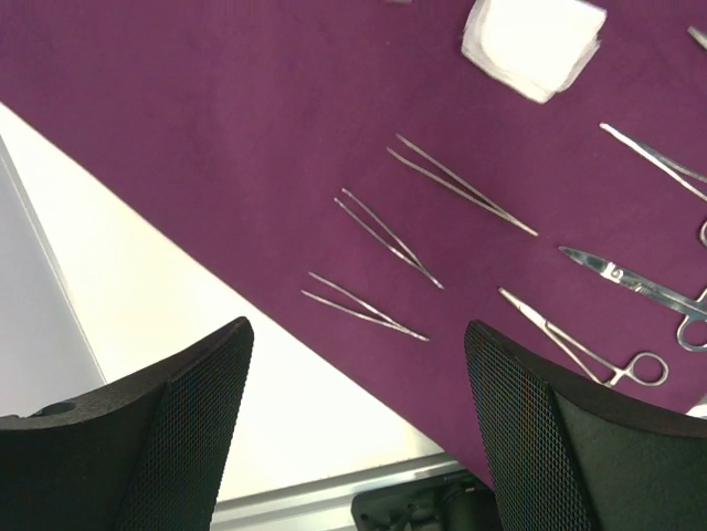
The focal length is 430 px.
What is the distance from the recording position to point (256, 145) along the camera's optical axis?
11.92 inches

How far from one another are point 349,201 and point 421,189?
2.01 inches

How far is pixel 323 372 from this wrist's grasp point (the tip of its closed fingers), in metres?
0.202

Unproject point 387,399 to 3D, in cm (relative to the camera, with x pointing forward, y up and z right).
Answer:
(34.0, -10.3, 2.1)

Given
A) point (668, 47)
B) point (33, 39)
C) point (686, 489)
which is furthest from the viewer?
point (33, 39)

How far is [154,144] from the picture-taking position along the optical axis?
0.308 metres

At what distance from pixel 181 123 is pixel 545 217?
0.867 feet

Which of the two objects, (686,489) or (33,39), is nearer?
(686,489)

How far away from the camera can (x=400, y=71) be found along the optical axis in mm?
285

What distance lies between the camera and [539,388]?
87mm

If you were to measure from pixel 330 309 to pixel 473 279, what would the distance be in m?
0.108

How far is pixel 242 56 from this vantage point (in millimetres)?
290

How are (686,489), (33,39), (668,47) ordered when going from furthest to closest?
(33,39) > (668,47) > (686,489)

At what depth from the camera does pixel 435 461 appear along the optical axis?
1.149ft

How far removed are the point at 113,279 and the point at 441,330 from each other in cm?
25.8

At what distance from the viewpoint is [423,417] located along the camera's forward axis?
341mm

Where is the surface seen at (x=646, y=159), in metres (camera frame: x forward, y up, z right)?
(0.287, 0.073, 0.192)

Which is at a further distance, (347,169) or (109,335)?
(109,335)

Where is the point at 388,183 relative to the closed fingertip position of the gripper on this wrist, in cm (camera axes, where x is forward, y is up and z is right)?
(15.3, 8.0, 2.0)

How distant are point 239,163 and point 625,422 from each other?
11.41 inches

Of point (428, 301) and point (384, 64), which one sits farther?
point (428, 301)

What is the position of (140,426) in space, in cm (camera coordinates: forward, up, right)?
(7.4, -2.7, -3.8)

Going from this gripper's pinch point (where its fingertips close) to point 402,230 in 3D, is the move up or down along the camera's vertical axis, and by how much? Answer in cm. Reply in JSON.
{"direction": "up", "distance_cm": 4.8}

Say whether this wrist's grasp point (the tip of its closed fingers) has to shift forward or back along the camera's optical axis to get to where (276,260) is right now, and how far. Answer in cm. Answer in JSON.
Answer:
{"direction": "forward", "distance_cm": 17.2}

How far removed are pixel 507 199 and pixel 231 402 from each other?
0.239 metres

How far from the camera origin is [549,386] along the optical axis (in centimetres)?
8.8

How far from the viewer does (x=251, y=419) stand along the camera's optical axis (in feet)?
1.162
